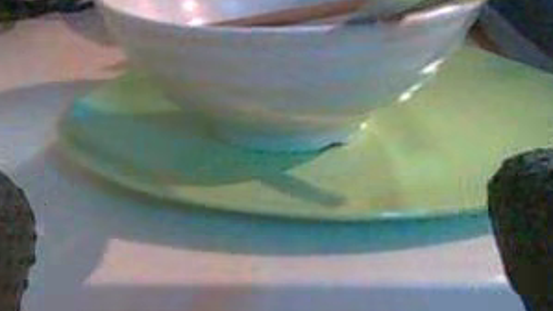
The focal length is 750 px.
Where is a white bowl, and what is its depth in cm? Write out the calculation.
Position in the image: (293, 89)
Edge pixels: (128, 57), (462, 38)
Size in pixels = sqrt((462 - 128)^2 + (57 - 38)^2) = 335 px
Actual size ≈ 12.5 cm
Distance = focal length * actual size / size in pixels = 750 * 12.5 / 335 = 28.0 cm
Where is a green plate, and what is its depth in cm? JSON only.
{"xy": [424, 156], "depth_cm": 30.2}
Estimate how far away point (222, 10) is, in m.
0.369
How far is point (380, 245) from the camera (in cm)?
25.9
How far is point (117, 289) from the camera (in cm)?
25.4
